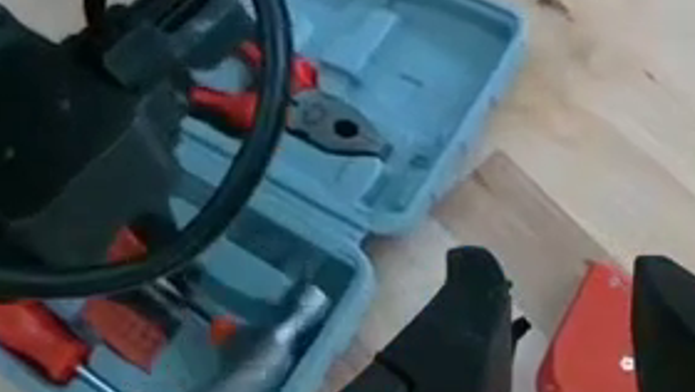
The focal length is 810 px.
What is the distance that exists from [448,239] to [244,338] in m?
0.095

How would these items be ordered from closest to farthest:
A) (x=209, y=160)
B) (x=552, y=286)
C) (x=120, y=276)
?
(x=120, y=276), (x=552, y=286), (x=209, y=160)

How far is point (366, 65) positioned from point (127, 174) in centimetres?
17.2

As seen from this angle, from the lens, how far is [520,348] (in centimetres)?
32.7

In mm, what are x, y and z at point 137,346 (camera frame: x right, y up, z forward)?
(-86, -64, 368)

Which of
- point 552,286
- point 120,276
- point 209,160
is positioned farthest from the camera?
point 209,160

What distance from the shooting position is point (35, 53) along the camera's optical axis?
0.828ft

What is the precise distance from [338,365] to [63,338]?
0.397 feet

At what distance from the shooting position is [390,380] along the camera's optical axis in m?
0.071

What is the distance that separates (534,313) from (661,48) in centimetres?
13.7

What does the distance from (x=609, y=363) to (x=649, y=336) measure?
8.49 inches

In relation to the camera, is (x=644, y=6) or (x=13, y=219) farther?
(x=644, y=6)

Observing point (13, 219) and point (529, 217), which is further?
point (529, 217)

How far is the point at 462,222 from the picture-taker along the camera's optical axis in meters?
0.357

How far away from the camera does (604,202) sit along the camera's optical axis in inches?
13.23

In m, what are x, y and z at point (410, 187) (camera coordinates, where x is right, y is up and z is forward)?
(0.029, 0.004, 0.355)

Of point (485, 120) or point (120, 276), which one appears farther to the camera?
point (485, 120)

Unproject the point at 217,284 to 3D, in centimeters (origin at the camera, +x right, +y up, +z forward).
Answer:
(-5.4, -3.8, 36.9)

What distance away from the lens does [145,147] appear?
242 millimetres

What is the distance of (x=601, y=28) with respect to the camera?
36.7 cm

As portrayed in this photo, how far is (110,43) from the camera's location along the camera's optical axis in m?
0.245

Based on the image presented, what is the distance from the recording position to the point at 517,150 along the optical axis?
36.0cm

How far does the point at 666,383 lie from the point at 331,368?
27.7 cm
